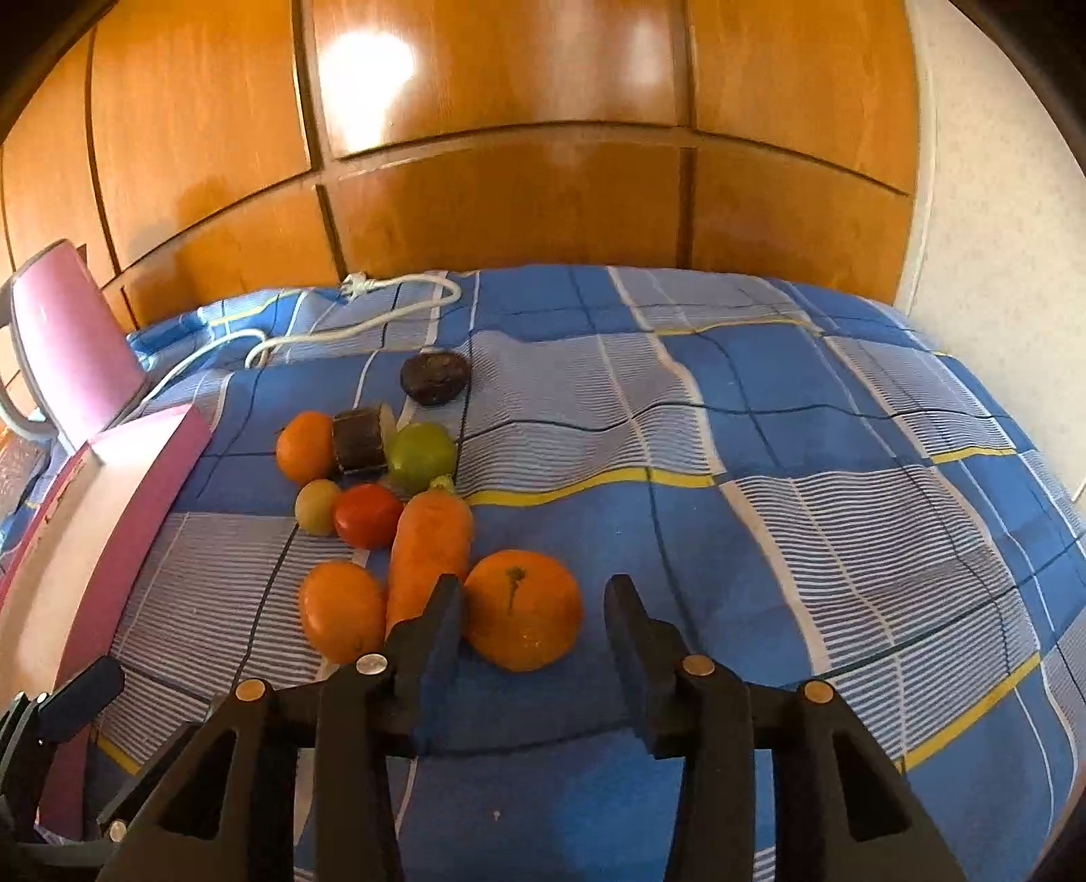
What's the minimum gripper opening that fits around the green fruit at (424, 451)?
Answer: 0.032m
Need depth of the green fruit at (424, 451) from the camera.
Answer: 0.177m
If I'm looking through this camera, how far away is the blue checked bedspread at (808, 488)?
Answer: 0.174m
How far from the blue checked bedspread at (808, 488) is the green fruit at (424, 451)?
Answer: 0.183m
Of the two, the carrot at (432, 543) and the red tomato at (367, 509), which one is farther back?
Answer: The red tomato
